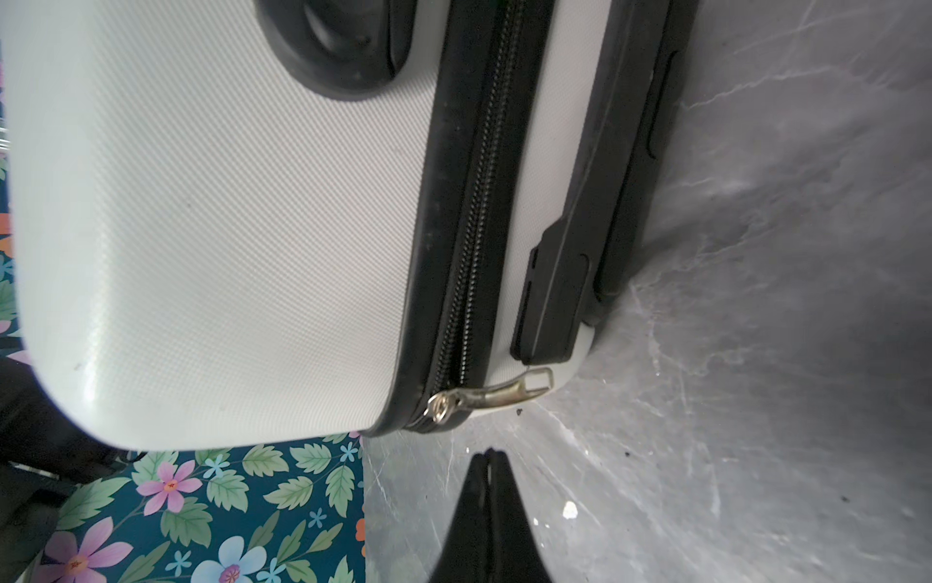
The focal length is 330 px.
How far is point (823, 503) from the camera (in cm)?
11.2
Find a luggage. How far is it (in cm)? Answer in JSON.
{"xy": [325, 239], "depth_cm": 8.6}
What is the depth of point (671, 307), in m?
0.16
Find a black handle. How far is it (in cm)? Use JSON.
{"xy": [341, 43], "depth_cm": 6.9}
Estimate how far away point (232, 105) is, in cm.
6.9
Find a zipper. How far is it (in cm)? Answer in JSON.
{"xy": [451, 369], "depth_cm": 11.7}
